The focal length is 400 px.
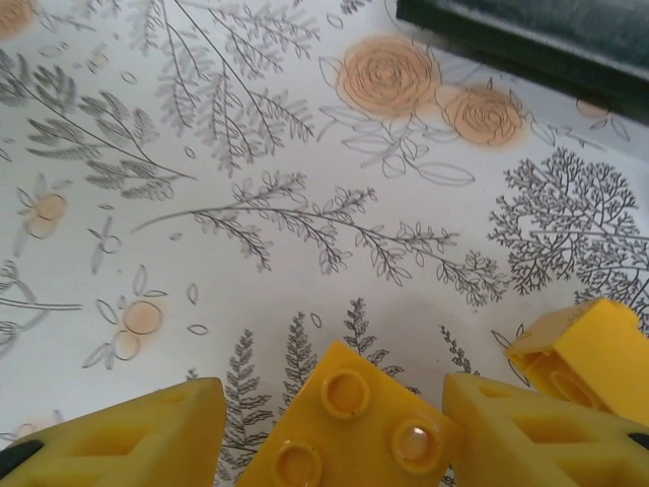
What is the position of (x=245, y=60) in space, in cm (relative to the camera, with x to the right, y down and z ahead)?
(-3.4, -7.6, 16.4)

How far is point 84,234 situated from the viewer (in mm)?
142

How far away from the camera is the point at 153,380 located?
125 millimetres

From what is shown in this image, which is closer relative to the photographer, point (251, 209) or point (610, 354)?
point (610, 354)

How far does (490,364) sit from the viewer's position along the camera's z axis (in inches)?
4.86

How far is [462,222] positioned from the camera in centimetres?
13.9

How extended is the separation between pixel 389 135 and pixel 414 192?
0.082 feet

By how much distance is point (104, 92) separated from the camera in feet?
0.530

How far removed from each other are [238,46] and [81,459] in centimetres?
15.8

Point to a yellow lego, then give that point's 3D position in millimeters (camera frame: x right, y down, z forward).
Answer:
(350, 421), at (5, 37, 82)

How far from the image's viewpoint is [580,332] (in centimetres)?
9.5

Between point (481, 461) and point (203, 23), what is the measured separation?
7.38 inches

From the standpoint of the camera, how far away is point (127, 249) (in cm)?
14.0

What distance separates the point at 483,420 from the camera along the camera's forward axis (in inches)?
2.78

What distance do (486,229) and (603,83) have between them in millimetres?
59

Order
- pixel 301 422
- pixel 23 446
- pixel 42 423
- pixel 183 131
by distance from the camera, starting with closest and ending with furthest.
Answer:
pixel 23 446
pixel 301 422
pixel 42 423
pixel 183 131

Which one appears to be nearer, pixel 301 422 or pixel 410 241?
pixel 301 422

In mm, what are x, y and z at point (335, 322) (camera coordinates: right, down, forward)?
(2, 26, 129)
